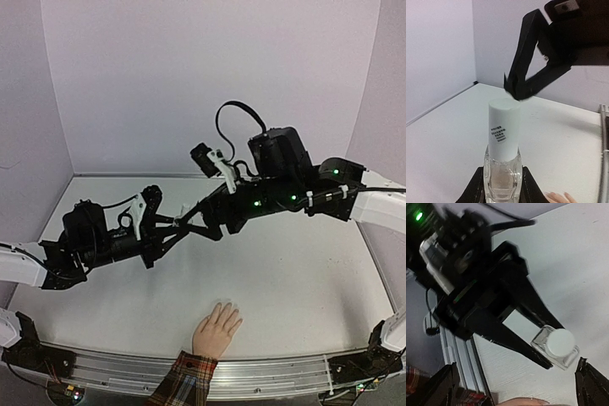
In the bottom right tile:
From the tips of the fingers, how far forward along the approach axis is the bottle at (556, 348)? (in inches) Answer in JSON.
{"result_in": 1.1}
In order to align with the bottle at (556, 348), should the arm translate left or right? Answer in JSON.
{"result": "right"}
